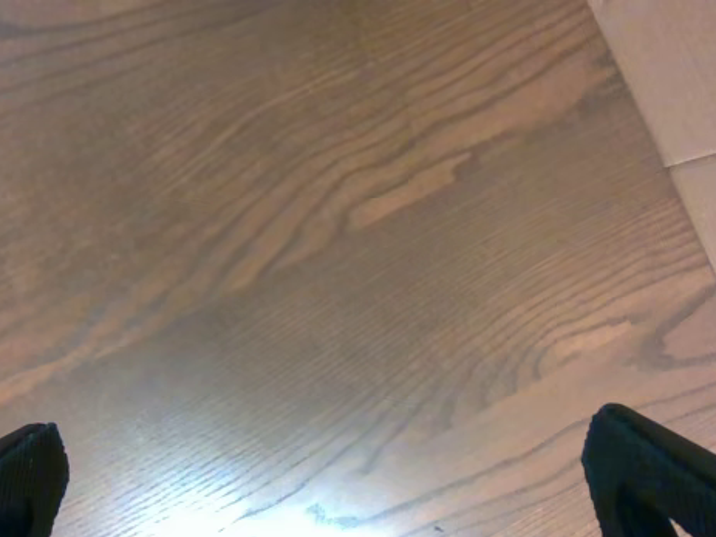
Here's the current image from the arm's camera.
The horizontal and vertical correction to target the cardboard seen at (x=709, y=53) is 29.5 centimeters right and 6.9 centimeters up.
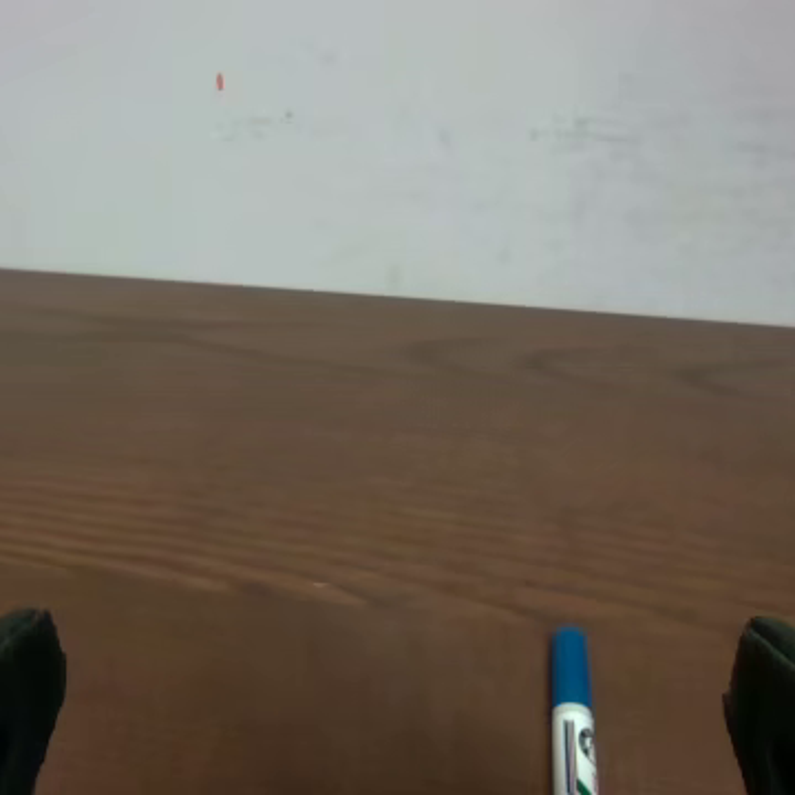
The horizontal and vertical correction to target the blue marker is 6.7 centimeters right and 14.8 centimeters down.
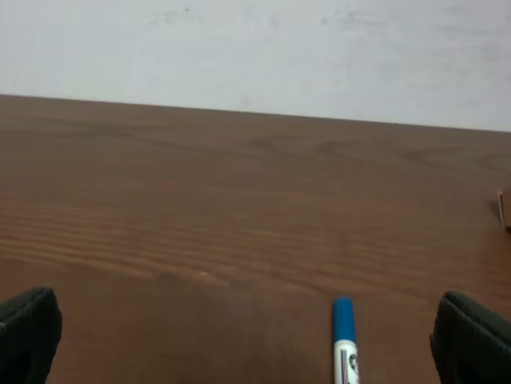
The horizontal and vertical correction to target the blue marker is 6.7 centimeters right and 14.8 centimeters down.
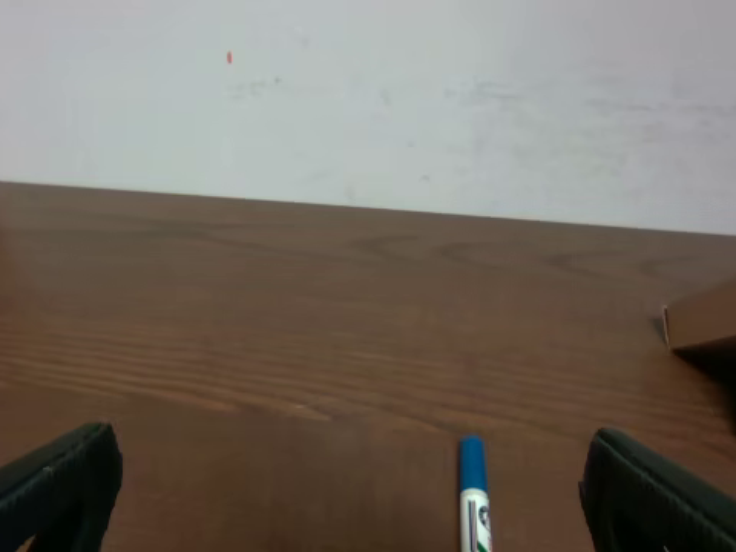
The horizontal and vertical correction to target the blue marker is 6.7 centimeters right and 14.8 centimeters down.
